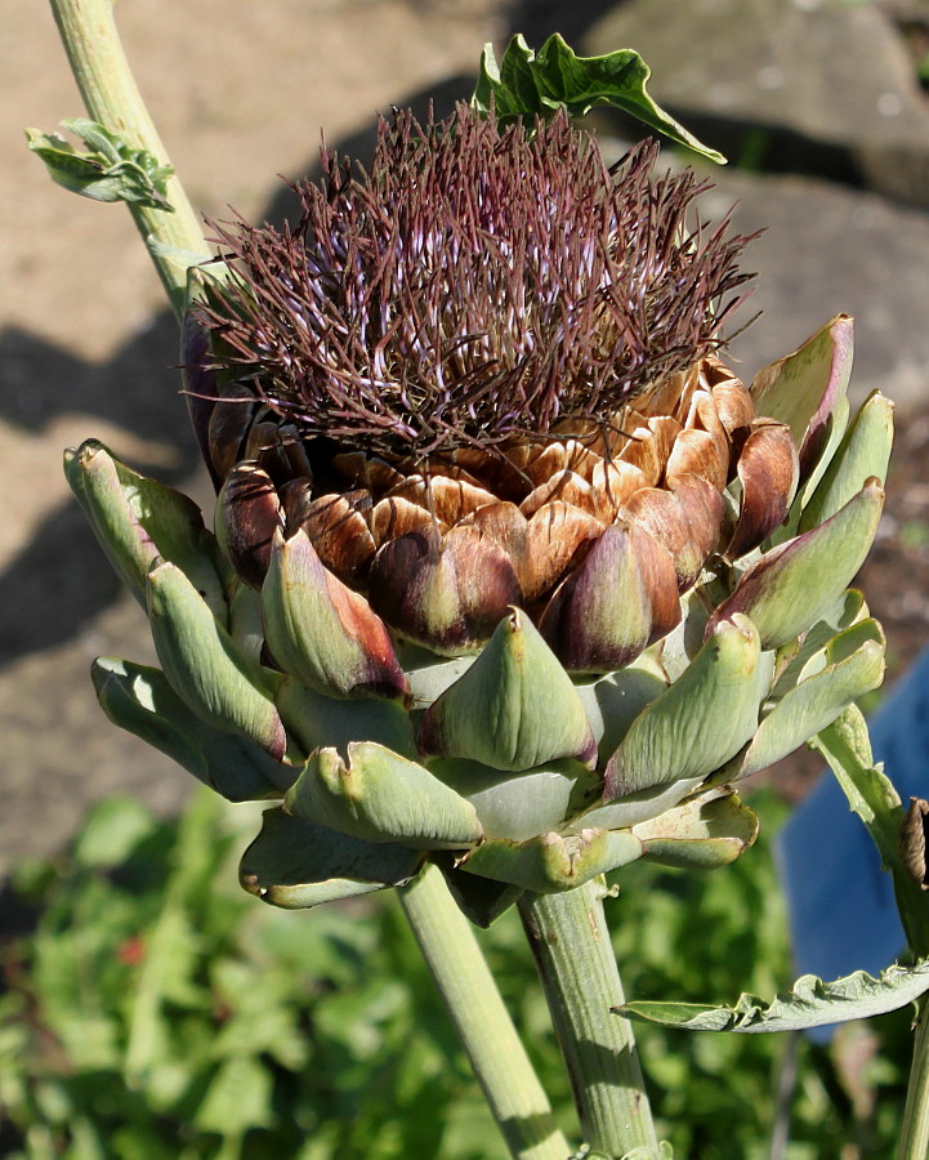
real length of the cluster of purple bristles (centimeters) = 7.4
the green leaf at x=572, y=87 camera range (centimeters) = 28.5
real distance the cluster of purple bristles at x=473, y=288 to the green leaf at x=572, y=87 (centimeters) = 4.0
